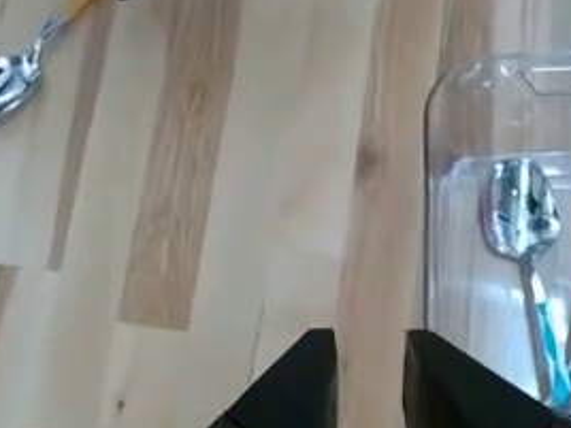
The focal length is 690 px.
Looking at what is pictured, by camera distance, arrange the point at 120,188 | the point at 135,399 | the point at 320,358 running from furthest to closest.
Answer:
the point at 120,188 > the point at 135,399 > the point at 320,358

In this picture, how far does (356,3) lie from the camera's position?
1.523ft

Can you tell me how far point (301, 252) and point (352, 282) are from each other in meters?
0.04

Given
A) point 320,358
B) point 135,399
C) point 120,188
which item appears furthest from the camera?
point 120,188

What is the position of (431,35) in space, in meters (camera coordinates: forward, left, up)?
(0.449, -0.095, 0.116)

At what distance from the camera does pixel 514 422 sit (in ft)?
0.23

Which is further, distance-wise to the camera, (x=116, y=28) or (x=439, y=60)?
(x=116, y=28)

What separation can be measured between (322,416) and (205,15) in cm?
43.7

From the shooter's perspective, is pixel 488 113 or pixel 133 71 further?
pixel 133 71

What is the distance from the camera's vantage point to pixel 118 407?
0.42m

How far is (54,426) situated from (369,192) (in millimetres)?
242

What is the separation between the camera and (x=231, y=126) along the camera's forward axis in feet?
1.49

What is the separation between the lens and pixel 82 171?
462 millimetres

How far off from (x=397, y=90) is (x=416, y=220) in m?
0.09

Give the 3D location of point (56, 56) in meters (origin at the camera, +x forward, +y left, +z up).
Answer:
(0.488, 0.159, 0.109)

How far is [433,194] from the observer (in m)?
0.42

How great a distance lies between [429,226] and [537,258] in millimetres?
66

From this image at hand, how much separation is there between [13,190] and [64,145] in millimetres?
45

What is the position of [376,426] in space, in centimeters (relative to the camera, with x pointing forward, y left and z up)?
(39.1, -5.2, -12.3)

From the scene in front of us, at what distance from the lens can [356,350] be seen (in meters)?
0.40

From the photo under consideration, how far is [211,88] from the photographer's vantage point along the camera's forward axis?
0.46 meters

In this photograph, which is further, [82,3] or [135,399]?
[82,3]

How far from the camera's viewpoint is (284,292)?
0.42 meters
